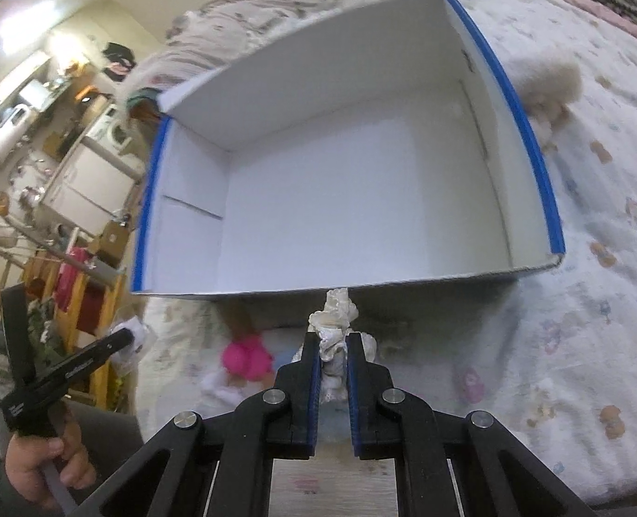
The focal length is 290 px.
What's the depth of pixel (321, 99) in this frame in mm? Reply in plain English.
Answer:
The distance from the camera to pixel (321, 99) is 292 mm.
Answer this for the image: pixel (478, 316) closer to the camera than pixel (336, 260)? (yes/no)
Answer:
yes
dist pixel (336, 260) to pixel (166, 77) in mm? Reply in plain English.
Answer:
The direct distance between pixel (336, 260) and pixel (166, 77) works out to 603 mm.
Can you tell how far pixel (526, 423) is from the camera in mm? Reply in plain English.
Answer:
The estimated depth of pixel (526, 423) from the camera is 132 mm.
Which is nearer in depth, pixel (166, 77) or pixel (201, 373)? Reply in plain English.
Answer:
Between pixel (166, 77) and pixel (201, 373), the one closer to the camera is pixel (201, 373).
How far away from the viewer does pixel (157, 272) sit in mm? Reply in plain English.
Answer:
Looking through the camera, pixel (157, 272) is about 269 mm away.
